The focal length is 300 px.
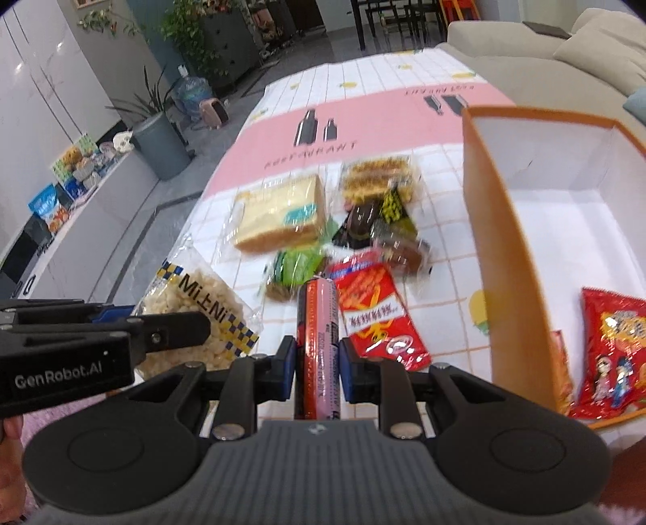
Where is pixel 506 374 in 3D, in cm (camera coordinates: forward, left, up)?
(17.0, -12.9, -7.0)

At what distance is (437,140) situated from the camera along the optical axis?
416mm

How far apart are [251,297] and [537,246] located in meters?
0.32

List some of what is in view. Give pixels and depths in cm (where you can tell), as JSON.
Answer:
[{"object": "sausage stick", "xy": [318, 347], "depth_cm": 12.5}, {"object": "orange box", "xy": [477, 225]}]

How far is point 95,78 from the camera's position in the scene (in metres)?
1.32

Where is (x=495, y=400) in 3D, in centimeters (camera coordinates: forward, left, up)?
(6.6, -4.7, -3.4)

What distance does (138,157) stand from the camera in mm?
1547

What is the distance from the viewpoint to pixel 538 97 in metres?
0.44

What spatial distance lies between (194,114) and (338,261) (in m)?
2.67

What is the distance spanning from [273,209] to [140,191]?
1.66m

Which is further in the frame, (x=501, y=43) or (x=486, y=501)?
(x=501, y=43)

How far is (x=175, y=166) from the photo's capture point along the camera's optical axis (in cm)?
165.8

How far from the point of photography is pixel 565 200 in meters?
0.27

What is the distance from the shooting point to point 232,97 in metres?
2.54

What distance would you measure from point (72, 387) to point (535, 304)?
0.19 metres

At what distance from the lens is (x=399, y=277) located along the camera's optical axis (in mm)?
289

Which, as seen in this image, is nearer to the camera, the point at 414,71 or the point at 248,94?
the point at 414,71

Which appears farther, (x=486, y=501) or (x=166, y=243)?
(x=166, y=243)
